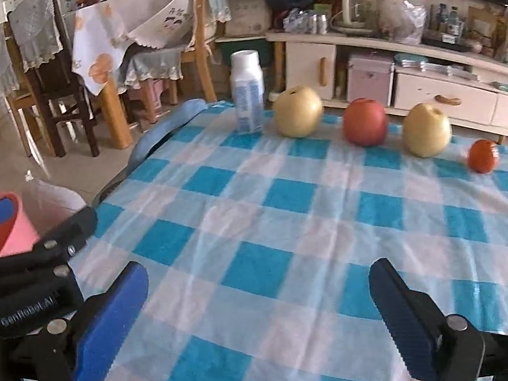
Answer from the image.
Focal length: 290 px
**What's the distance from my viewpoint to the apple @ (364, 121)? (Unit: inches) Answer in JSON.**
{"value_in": 15.7}

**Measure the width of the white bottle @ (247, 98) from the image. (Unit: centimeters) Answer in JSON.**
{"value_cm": 5.0}

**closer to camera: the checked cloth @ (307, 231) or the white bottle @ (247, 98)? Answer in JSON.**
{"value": "checked cloth"}

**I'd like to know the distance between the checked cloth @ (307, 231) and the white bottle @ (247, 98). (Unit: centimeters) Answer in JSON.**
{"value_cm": 23.8}

